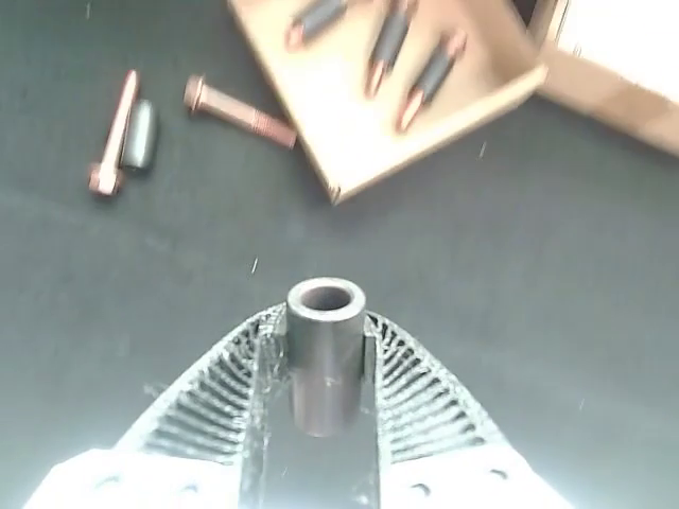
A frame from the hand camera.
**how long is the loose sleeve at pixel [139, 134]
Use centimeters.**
Roughly 4.3 cm

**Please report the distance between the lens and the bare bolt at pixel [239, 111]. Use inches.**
Roughly 12.4 in

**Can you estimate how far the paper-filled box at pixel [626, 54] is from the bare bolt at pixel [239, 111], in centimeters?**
Roughly 25.9 cm

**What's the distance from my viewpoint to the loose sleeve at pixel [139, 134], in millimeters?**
Roughly 298 mm

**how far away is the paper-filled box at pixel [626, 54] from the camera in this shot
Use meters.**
Roughly 0.320 m

